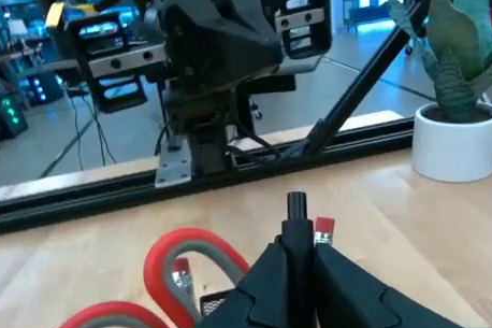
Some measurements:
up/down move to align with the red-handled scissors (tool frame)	down 1.9 cm
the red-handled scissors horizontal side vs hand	left
